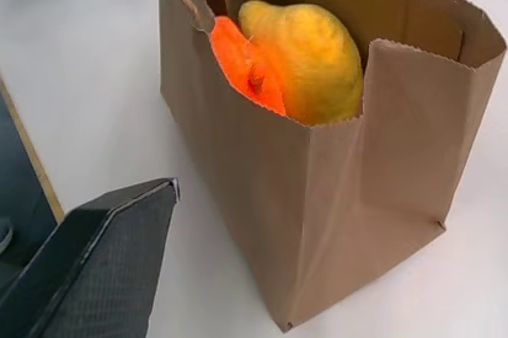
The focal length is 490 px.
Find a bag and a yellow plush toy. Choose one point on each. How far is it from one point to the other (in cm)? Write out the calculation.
Bag: at (329, 204), depth ≈ 17.4 cm
Yellow plush toy: at (309, 49), depth ≈ 21.0 cm
Offset across the image ≈ 6.3 cm
Depth offset = 21.0 - 17.4 = 3.6 cm
Straight-line distance = √(offset across the image² + depth offset²) = √(6.3² + 3.6²) = 7.3 cm
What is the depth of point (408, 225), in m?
0.237
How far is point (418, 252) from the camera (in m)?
0.260
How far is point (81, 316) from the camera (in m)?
0.062
